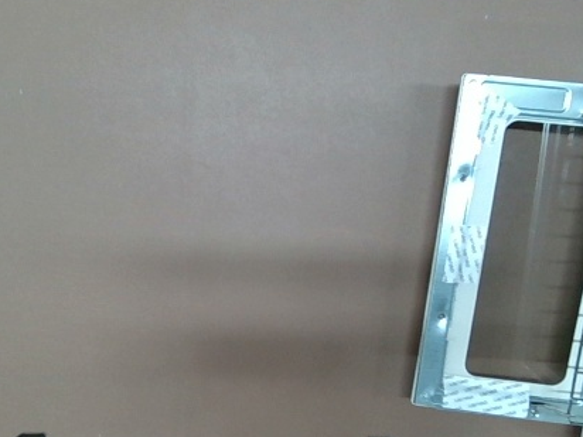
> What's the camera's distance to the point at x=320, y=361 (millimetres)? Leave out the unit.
519
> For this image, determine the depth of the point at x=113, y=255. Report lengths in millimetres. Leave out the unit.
502
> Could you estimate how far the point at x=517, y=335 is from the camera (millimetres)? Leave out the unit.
524
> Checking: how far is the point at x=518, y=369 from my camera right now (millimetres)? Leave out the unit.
527
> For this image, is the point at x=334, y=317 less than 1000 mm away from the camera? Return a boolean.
True
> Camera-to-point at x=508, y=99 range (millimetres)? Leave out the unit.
464
